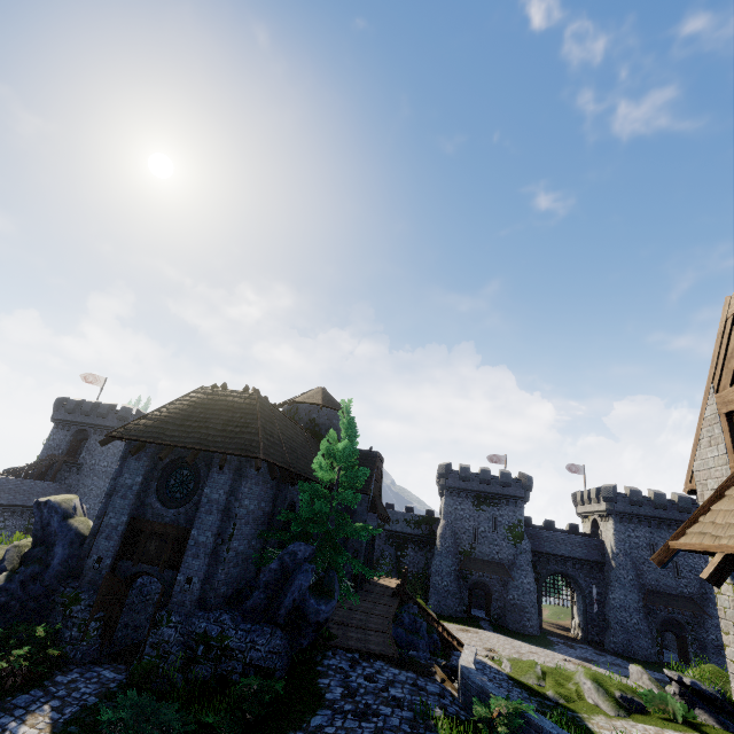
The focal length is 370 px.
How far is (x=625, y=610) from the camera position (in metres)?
39.8

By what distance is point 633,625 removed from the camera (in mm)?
39062

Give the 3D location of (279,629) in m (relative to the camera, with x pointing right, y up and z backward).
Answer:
(-2.91, -8.70, -12.19)

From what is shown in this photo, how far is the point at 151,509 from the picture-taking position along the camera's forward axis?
14.5 metres

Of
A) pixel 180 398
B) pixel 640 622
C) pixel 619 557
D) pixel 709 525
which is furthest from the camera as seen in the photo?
pixel 619 557

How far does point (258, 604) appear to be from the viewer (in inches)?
494

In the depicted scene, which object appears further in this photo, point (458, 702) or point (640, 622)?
point (640, 622)

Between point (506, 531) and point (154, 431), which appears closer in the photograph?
point (154, 431)

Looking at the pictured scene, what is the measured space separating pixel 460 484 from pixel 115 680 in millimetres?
41741

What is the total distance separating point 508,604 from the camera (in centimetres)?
4191

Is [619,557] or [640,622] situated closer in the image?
[640,622]

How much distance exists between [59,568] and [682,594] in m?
56.2

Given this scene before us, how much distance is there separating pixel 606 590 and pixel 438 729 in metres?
48.3

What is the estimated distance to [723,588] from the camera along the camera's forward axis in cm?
620

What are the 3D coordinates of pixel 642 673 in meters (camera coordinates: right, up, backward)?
(14.34, -15.95, -19.08)

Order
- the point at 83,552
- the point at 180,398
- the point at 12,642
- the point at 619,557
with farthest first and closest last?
the point at 619,557 > the point at 180,398 > the point at 83,552 > the point at 12,642

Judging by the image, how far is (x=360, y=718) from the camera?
905 centimetres

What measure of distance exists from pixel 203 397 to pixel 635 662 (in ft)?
157

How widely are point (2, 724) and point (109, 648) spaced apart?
13.0 ft

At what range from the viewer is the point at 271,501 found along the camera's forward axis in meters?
16.6

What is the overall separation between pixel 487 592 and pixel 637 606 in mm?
15450

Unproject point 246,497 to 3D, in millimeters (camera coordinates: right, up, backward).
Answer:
(-4716, -5074, -14305)

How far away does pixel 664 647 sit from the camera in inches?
1763
